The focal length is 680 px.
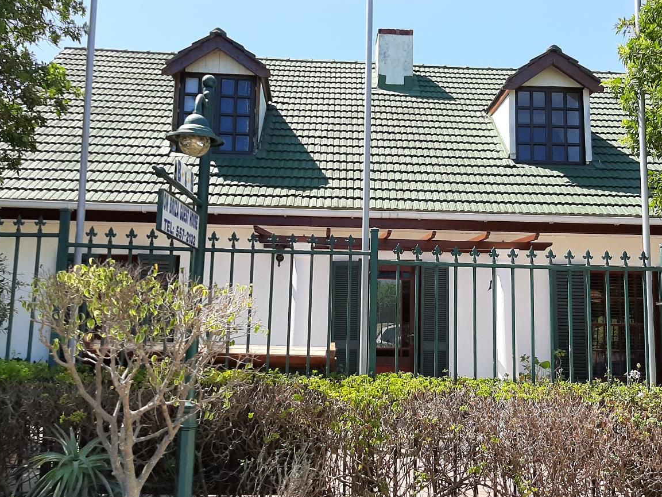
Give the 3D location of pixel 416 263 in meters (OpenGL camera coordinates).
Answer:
(0.76, -0.13, -6.00)

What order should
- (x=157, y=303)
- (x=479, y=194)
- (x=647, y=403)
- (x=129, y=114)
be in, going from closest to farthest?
(x=157, y=303)
(x=647, y=403)
(x=479, y=194)
(x=129, y=114)

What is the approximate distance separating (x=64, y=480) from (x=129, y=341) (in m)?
1.24

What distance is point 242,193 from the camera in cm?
1069

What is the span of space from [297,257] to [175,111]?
142 inches

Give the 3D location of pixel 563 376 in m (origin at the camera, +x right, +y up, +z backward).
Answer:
(3.61, -1.98, -10.40)

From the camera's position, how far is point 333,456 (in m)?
5.19

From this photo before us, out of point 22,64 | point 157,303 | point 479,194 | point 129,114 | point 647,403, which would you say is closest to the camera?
point 157,303

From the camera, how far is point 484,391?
17.8ft

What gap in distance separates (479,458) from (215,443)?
1.99 metres

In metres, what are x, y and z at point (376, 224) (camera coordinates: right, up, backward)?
(0.72, 0.37, -10.59)

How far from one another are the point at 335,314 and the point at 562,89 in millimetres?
5834

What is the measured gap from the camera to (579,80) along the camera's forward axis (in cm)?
1176

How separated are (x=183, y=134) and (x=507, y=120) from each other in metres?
8.56

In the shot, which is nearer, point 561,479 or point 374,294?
point 561,479

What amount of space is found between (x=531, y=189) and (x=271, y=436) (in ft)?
24.4

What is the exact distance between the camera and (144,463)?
534 centimetres

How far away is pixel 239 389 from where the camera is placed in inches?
204

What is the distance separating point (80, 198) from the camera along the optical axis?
807 centimetres

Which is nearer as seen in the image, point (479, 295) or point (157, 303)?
point (157, 303)

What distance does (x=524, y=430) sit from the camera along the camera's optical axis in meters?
4.94

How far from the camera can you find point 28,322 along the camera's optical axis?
10.9 m

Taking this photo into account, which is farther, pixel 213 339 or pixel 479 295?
pixel 479 295
